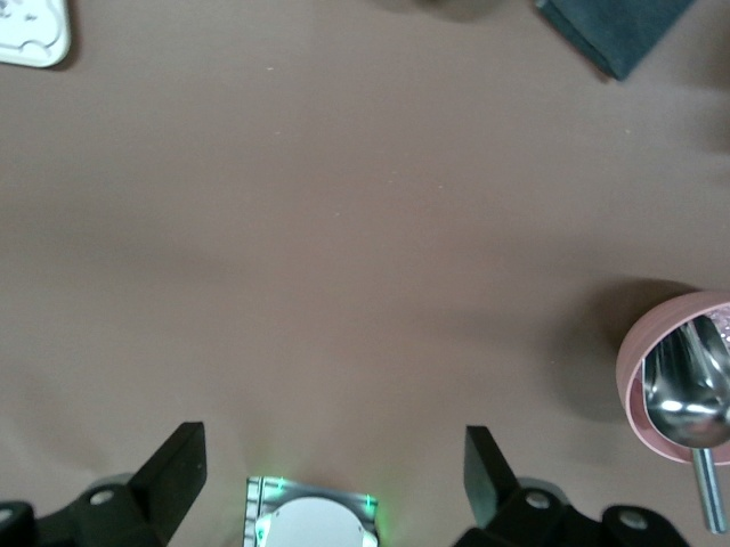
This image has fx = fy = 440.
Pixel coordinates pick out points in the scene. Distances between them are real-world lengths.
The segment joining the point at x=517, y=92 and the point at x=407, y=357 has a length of thirty-two centimetres.
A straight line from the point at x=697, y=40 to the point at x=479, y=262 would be twenty-nine centimetres long.
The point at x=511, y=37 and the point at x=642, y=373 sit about thirty-eight centimetres from each other.
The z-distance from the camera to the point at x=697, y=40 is forty-one centimetres.
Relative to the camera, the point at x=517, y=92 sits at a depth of forty-four centimetres.
